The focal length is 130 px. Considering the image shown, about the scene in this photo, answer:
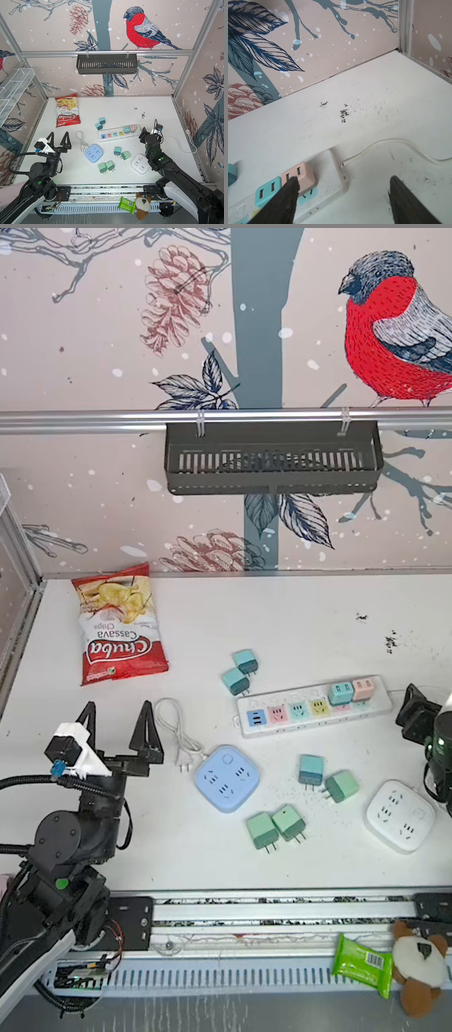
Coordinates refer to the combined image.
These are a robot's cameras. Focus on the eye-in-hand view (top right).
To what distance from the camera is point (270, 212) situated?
64 mm

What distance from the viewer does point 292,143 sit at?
34.4 centimetres

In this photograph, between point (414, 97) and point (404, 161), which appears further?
point (414, 97)

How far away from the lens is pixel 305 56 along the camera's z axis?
1.635ft

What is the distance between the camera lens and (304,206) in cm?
20.6

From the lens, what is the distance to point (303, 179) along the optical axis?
19.2cm

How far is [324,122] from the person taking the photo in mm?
359

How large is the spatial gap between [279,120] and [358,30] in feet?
1.39

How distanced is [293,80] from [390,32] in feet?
1.45

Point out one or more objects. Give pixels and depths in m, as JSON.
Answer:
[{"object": "power strip", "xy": [330, 174], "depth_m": 0.225}, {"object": "pink plug", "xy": [301, 174], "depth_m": 0.192}]

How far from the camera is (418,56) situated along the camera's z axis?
48.2cm

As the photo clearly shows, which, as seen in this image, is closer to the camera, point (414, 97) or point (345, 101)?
point (414, 97)

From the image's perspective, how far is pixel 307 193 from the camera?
216mm

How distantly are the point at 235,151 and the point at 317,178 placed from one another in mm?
325

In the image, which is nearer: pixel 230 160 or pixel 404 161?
pixel 404 161

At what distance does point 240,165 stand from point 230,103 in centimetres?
32.2

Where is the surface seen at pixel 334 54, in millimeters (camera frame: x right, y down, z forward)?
(-21, -221, 511)

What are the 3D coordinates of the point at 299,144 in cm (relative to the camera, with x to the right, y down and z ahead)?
(-10.5, 8.0, 33.4)
